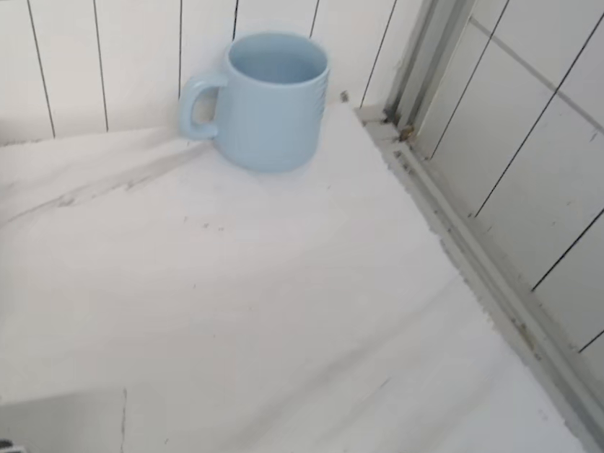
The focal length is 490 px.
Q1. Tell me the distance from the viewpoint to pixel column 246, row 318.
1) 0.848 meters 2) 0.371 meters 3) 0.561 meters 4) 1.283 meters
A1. 2

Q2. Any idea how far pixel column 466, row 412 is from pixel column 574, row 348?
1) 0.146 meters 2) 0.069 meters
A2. 1

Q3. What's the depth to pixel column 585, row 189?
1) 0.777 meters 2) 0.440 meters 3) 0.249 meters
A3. 2

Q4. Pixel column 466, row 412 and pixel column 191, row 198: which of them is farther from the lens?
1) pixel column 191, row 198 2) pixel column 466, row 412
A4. 1

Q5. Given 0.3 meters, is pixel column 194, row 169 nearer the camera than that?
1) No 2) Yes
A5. 1

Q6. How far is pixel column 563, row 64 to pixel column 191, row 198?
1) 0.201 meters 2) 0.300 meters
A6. 2

